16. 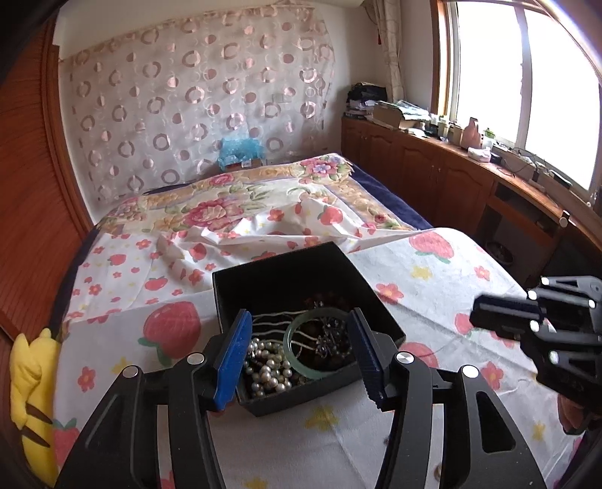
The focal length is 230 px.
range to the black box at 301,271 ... 23.7 cm
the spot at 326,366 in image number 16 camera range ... 18.1 cm
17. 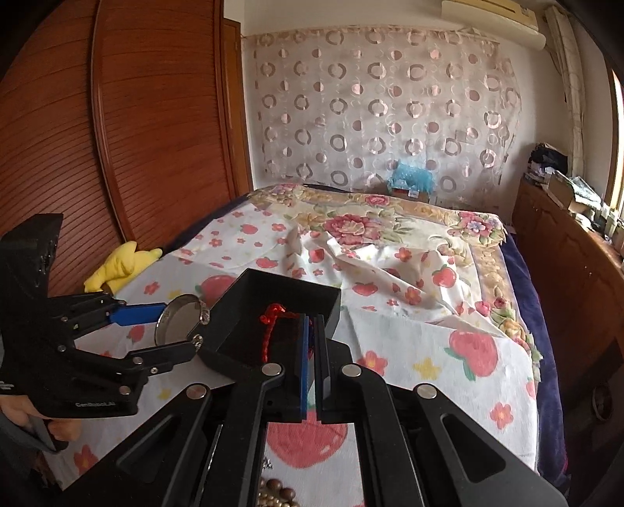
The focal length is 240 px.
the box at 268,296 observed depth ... 30.6 cm
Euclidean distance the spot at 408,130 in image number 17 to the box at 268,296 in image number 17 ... 186.3 cm
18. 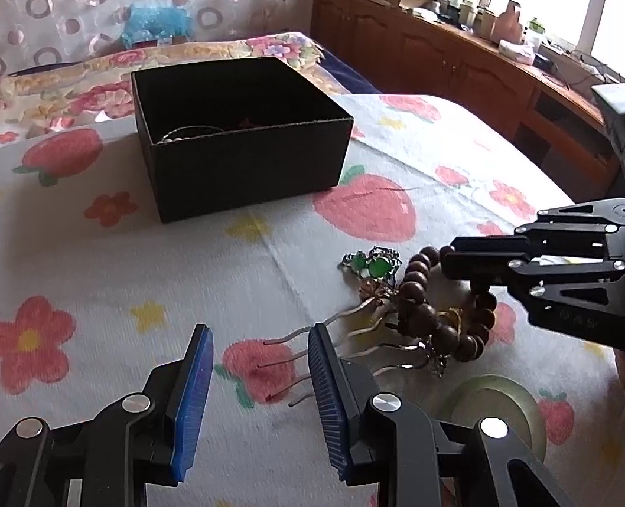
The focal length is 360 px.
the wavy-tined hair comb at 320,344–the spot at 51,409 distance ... 12.6 cm
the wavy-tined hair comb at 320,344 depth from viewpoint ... 10.4 cm
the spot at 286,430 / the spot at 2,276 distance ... 18.2 cm
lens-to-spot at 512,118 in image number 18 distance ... 116.3 cm
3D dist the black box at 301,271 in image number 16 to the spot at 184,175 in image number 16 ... 189.9 cm
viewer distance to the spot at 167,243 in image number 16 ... 74.7 cm
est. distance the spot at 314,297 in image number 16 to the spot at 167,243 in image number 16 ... 71.4 cm
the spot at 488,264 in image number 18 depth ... 19.1 cm
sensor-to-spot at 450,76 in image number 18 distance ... 134.0 cm
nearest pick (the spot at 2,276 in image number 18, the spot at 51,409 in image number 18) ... The spot at 51,409 in image number 18
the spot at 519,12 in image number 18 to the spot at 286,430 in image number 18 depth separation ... 98.5 cm
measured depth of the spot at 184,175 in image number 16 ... 170.3 cm
